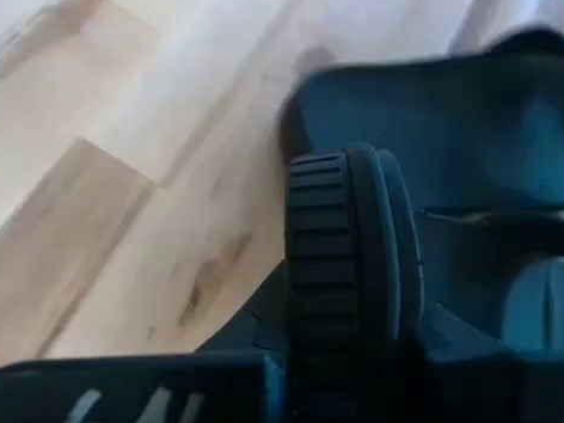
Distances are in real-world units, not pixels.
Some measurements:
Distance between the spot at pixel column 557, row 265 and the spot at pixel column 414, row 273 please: 0.177 metres
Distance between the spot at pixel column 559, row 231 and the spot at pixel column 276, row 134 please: 0.159 metres
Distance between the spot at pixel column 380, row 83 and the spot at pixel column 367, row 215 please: 0.129 metres
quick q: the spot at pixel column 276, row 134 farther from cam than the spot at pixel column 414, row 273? yes
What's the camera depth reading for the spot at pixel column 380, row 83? Around 0.184 metres.
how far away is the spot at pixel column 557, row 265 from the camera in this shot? 0.200 metres, roughly.
